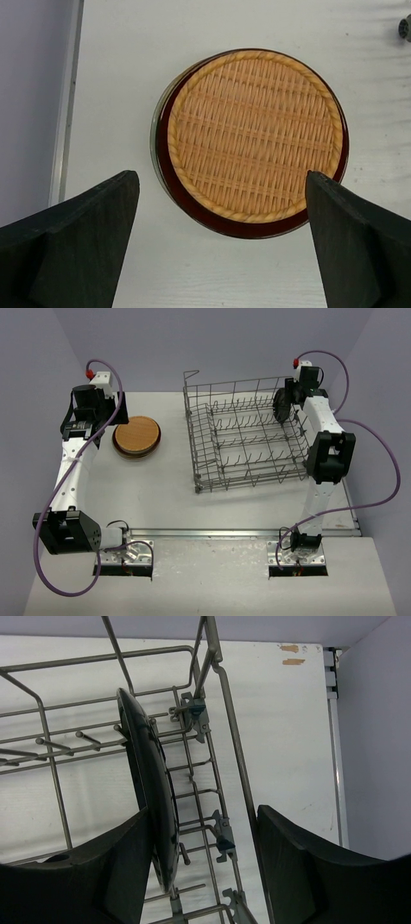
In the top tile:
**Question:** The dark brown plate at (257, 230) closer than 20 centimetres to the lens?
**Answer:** No

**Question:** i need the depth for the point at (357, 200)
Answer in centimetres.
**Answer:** 10 centimetres

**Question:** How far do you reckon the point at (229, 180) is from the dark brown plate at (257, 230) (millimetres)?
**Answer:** 56 millimetres

